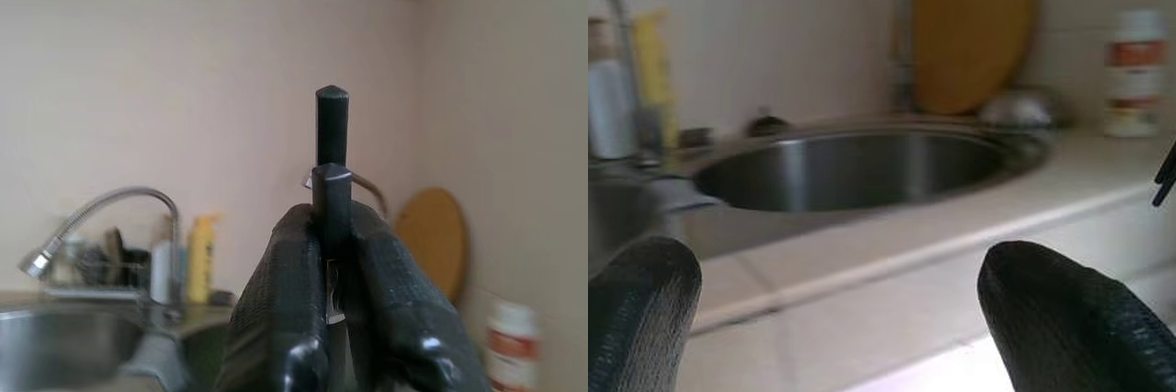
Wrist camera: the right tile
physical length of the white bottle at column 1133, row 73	0.134 m
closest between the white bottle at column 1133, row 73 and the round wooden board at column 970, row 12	The white bottle
